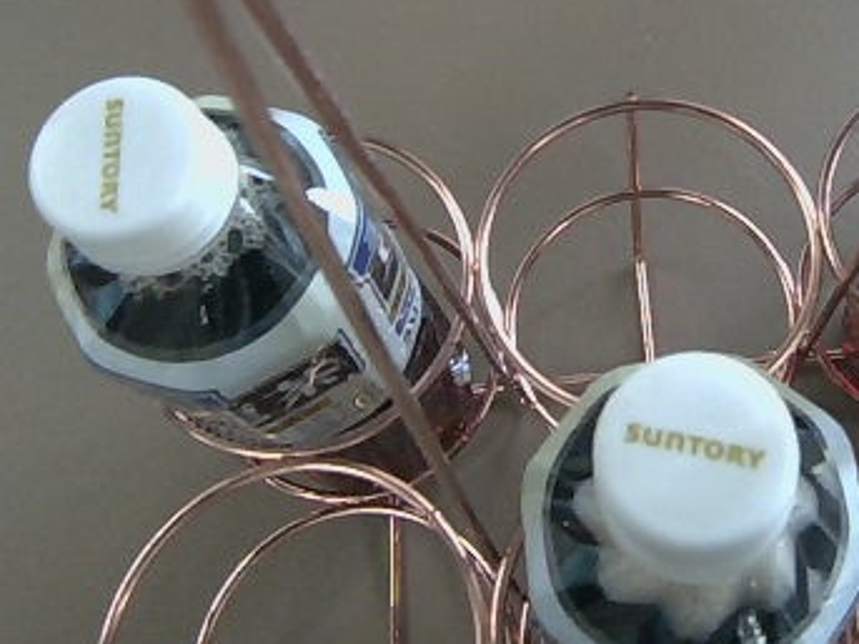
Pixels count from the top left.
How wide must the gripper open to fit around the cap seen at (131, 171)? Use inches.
1.3in.

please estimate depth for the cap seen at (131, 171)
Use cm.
18.9cm.

